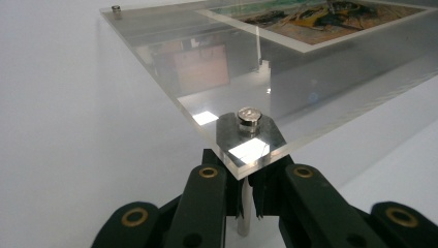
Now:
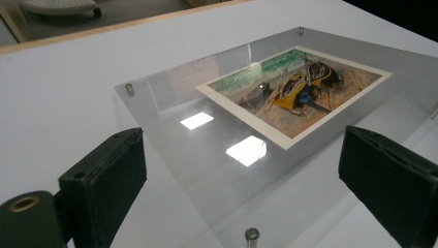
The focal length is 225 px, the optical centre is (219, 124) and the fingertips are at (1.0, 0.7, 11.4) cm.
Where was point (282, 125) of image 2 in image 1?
[299, 36]
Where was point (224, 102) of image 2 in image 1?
[227, 21]
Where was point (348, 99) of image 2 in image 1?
[385, 23]
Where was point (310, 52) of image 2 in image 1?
out of view
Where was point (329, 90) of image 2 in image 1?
[358, 17]
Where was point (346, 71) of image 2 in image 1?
[379, 7]
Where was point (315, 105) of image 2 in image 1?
[342, 25]
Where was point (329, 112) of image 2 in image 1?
[360, 29]
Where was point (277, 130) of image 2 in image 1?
[292, 39]
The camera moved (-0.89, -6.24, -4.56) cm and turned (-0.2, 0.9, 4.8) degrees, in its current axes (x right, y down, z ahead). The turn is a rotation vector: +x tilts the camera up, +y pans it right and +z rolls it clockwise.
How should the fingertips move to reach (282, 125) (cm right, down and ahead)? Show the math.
Same point in image 1: (299, 36)
Lens distortion: small
With the camera's turn undone = (299, 36) rotated by (0.2, -0.9, -4.8) degrees = (288, 29)
Disparity in y = 29 - 125 = -96 px
Pixels from centre = 29 - 124 = -95 px
Depth = (focal length * move down - pixels from centre * move ahead) / disparity = (225 * (-6.24) - (-95) * (-4.56)) / (-96) = (-1404 - 433.2) / (-96) = -1837.2 / (-96) = 19.1 cm
Right of the camera = (x - centre x) * depth / focal length = (282 - 219) * 19.1 / 225 = 5.3 cm
Down from the camera = (y - centre y) * depth / focal length = (125 - 124) * 19.1 / 225 = 0.1 cm
From the fingertips = (right, down, depth) - fingertips = (5.3, 0.1, 19.1) - (1.0, 0.7, 11.4) = (4.3, -0.6, 7.7) cm
Would the fingertips close on that exact spot? no
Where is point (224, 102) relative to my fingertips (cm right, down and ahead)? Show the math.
Same point in image 1: (227, 21)
Lens distortion: small
With the camera's turn undone = (227, 21) rotated by (0.2, -0.9, -4.8) degrees = (215, 20)
Disparity in y = 20 - 102 = -82 px
Pixels from centre = 20 - 124 = -104 px
Depth = (focal length * move down - pixels from centre * move ahead) / disparity = (225 * (-6.24) - (-104) * (-4.56)) / (-82) = (-1404 - 474.24) / (-82) = -1878.24 / (-82) = 22.9 cm
Right of the camera = (x - centre x) * depth / focal length = (224 - 219) * 22.9 / 225 = 0.5 cm
Down from the camera = (y - centre y) * depth / focal length = (102 - 124) * 22.9 / 225 = -2.2 cm
From the fingertips = (right, down, depth) - fingertips = (0.5, -2.2, 22.9) - (1.0, 0.7, 11.4) = (-0.5, -2.9, 11.5) cm
Would the fingertips close on that exact spot? no
